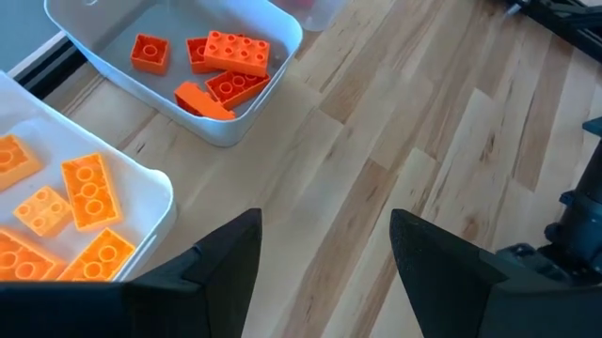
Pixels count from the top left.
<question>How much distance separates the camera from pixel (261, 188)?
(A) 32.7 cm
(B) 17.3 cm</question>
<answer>A</answer>
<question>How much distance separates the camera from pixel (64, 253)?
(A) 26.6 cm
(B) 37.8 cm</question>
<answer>A</answer>
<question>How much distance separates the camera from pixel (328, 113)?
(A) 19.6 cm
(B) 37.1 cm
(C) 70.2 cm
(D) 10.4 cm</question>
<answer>B</answer>
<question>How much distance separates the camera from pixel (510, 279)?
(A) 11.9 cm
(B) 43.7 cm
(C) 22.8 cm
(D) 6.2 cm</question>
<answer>D</answer>
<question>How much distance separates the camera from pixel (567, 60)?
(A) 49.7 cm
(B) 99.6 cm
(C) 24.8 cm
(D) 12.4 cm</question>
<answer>A</answer>
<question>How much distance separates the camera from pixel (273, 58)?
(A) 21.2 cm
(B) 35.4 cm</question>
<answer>B</answer>
